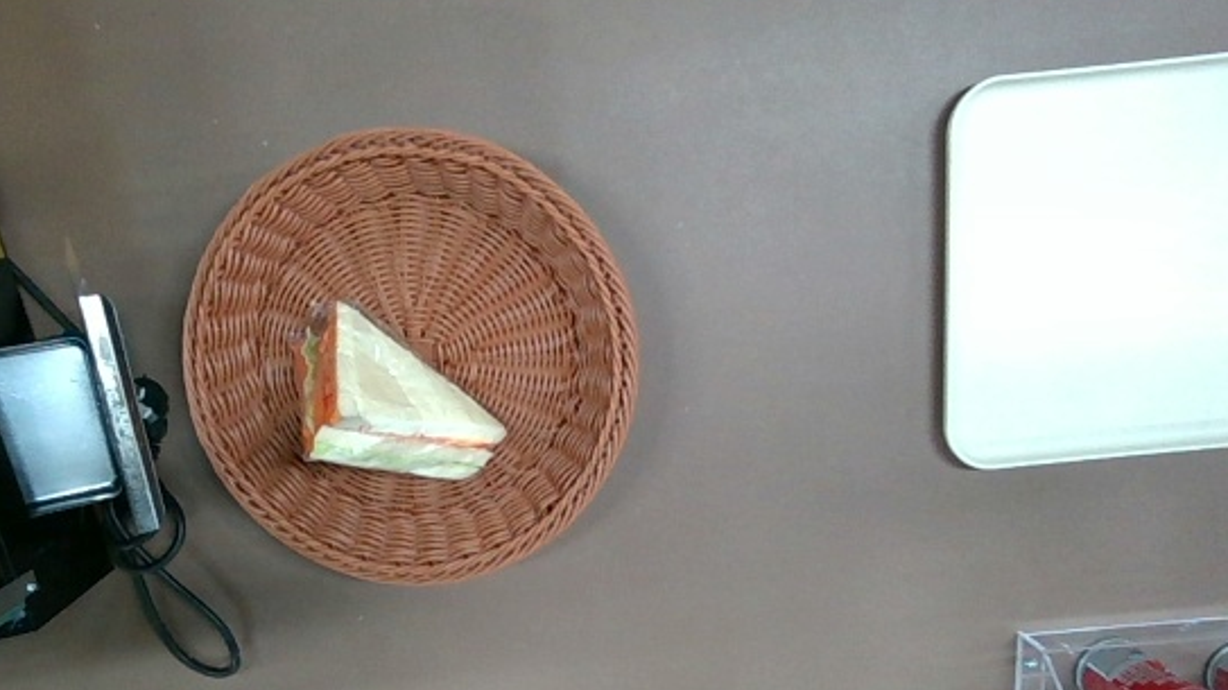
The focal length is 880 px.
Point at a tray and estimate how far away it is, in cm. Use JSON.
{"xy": [1079, 268], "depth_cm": 59.8}
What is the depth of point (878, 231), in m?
0.596
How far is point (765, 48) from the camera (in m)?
0.571
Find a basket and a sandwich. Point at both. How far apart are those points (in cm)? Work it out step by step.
Basket: at (519, 320), depth ≈ 59.4 cm
Sandwich: at (390, 401), depth ≈ 52.4 cm
Difference across the image ≈ 9.7 cm
Depth difference = 59.4 − 52.4 = 7.0 cm
Straight-line distance = √(difference across the image² + depth difference²) = √(9.7² + 7.0²) = 12.0 cm
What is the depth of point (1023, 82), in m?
0.571
